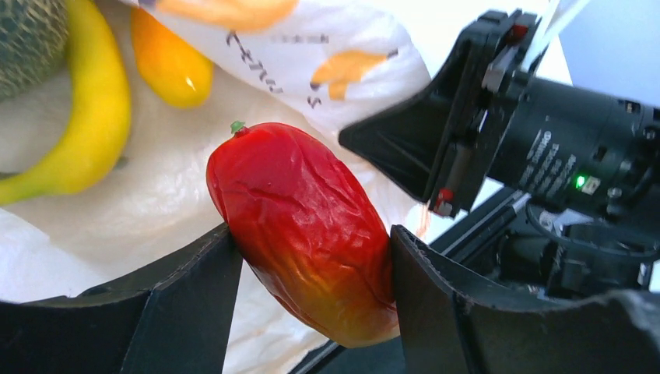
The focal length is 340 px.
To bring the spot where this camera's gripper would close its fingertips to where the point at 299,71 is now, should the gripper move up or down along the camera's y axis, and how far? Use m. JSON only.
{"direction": "up", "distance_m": 0.083}

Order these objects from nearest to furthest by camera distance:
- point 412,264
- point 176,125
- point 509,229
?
point 412,264 → point 176,125 → point 509,229

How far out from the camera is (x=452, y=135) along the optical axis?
0.554 feet

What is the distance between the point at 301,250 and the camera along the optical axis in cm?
11.5

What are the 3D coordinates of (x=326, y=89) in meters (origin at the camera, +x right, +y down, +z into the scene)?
(-0.001, -0.059, 0.196)

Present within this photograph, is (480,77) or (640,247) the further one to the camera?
(640,247)

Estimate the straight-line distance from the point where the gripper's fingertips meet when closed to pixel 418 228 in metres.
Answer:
0.226

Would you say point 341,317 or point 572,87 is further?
point 572,87

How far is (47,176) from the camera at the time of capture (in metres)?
0.198

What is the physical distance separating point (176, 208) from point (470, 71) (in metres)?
0.224

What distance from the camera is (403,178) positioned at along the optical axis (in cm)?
21.5

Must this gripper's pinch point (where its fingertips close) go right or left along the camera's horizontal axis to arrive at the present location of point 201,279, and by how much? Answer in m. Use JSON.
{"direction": "left", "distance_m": 0.032}

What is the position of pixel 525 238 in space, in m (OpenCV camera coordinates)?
(0.228, 0.054, 0.385)

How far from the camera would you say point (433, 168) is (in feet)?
0.609

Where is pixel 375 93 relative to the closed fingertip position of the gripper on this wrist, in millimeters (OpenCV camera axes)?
(33, -74, 48)

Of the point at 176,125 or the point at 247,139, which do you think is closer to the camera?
the point at 247,139

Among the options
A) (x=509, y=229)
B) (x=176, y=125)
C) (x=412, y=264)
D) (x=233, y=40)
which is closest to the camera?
(x=412, y=264)

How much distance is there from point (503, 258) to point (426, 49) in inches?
10.22

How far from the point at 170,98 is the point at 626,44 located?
59.3 centimetres

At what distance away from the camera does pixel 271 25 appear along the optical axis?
0.163m

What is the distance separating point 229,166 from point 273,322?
0.715ft

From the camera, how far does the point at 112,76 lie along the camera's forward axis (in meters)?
0.208

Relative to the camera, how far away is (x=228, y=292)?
0.123 metres

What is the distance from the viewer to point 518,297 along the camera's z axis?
70 millimetres

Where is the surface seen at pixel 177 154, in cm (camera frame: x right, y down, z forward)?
(-11.8, -2.9, 26.2)

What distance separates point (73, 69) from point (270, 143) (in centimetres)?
16.8

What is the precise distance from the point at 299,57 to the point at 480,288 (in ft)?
0.481
